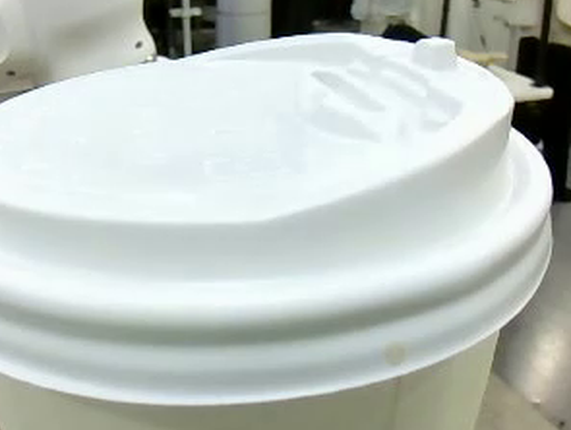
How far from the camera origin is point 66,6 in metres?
0.385

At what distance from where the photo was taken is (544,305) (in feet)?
8.419

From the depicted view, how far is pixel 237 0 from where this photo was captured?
448.1 centimetres

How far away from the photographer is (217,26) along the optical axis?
478.3cm

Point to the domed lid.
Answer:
(235, 208)

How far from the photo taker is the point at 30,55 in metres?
0.377
